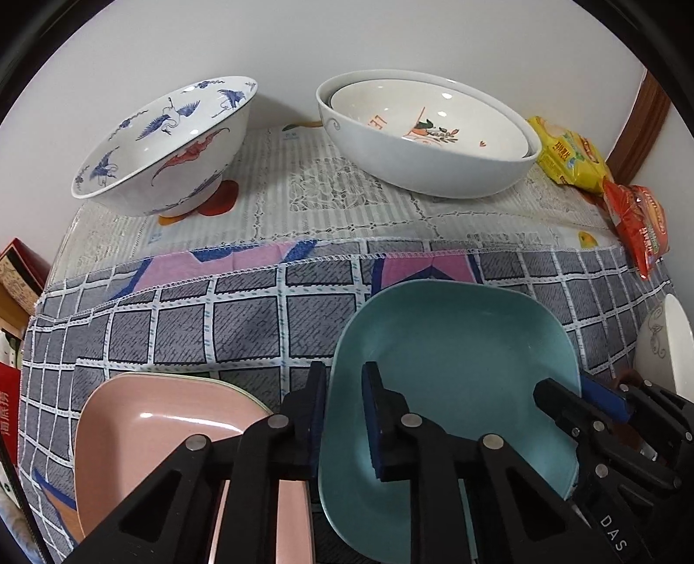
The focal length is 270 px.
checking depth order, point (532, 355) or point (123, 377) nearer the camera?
Point (123, 377).
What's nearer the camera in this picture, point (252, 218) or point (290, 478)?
Point (290, 478).
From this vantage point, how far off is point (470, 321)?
About 13.9 cm.
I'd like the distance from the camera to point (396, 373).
About 13.1 cm.
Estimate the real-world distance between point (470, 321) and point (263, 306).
About 11.5 cm.
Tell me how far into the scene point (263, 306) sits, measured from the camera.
About 13.9 cm.
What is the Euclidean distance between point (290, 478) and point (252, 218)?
About 18.0 cm.
